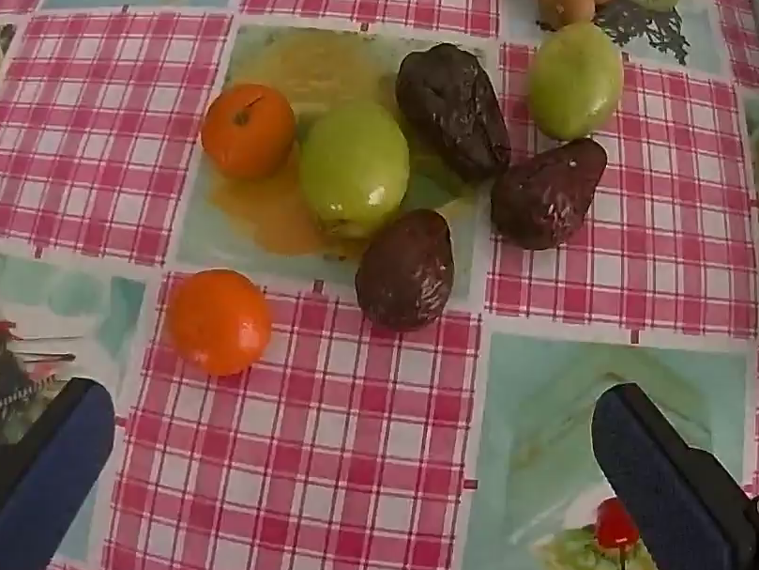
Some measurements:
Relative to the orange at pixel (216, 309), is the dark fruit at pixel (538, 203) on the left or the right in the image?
Right.
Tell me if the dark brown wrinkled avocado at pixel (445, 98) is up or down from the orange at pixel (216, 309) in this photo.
Up.
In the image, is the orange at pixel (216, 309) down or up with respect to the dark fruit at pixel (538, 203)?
Down.
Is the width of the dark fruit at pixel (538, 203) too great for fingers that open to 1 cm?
Yes.
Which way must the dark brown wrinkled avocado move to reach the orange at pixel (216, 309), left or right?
Left.
